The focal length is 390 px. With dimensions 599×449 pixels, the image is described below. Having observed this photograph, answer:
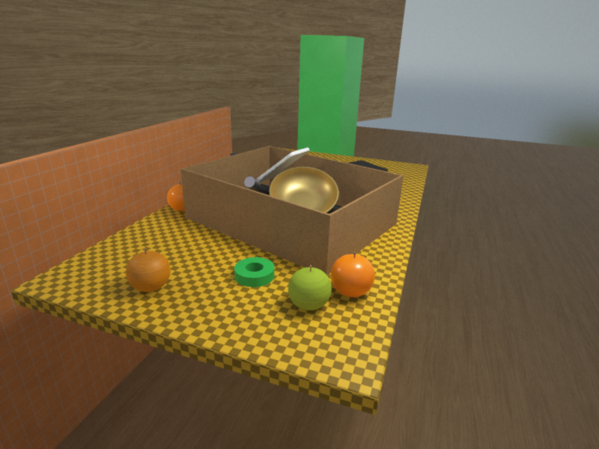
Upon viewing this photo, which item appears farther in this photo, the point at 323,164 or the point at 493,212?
the point at 493,212

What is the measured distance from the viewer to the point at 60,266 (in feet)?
2.354

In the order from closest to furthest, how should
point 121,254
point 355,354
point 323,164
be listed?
point 355,354 < point 121,254 < point 323,164

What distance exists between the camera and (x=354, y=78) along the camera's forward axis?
266.4cm

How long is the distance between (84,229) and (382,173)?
760mm

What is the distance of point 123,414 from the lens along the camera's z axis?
1.131 meters

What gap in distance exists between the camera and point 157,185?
124.7 centimetres

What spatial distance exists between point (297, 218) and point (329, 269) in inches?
4.38

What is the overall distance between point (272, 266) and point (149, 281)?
0.206 m

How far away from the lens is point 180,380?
1.249 metres

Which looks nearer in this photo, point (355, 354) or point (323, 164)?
point (355, 354)

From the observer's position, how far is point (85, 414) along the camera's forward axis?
1117mm

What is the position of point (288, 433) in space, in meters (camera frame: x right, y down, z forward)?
(-0.030, 0.582, 1.090)

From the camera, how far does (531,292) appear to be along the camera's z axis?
176.3 cm

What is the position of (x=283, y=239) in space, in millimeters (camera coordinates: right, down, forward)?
(-31, 28, 748)

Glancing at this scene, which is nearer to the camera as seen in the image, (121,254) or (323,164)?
(121,254)

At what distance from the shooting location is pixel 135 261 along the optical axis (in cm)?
62.4

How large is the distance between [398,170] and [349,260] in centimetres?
78.7

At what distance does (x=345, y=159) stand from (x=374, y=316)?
2.998 ft

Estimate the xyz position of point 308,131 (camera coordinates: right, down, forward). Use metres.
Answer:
(0.062, -0.617, 2.596)

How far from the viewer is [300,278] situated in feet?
1.951

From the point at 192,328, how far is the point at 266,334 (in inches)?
4.28

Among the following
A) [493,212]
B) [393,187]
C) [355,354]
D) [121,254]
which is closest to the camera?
[355,354]
